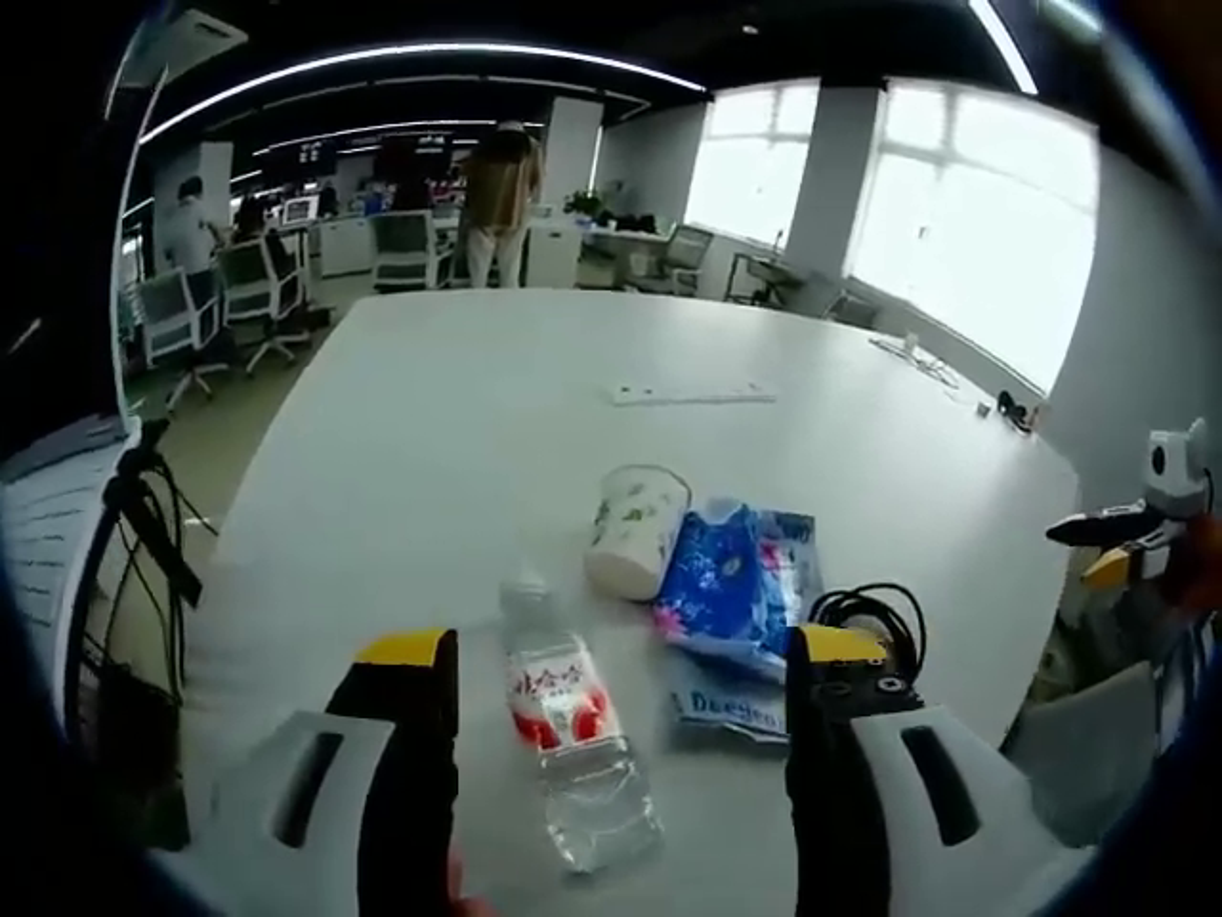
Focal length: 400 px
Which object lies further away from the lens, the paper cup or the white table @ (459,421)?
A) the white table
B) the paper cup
A) the white table
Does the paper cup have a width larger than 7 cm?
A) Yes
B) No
B) No
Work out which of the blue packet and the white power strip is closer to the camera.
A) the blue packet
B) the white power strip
A) the blue packet
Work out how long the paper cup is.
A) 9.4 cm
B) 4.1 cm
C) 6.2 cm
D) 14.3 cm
A) 9.4 cm
